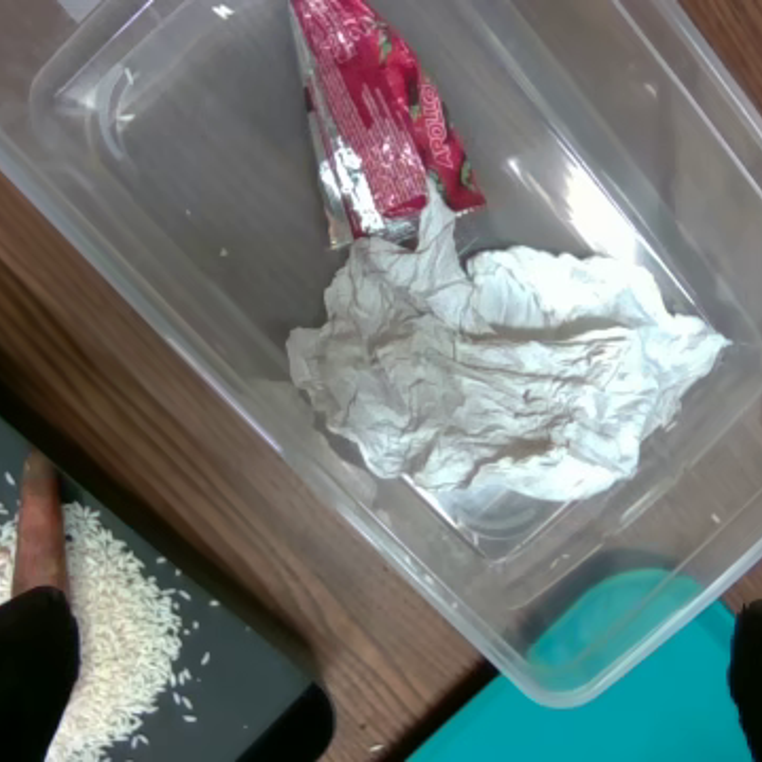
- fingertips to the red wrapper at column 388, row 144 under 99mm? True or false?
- False.
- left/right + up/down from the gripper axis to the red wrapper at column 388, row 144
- Left: 8mm / up: 37mm.
